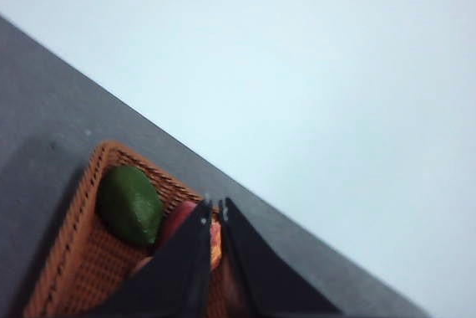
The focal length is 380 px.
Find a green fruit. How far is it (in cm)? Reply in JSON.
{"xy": [129, 205], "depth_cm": 36.4}
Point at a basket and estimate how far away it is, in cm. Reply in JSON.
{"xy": [88, 262], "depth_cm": 33.1}
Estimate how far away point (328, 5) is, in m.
0.691
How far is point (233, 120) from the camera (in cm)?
76.4
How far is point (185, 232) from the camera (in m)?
0.101
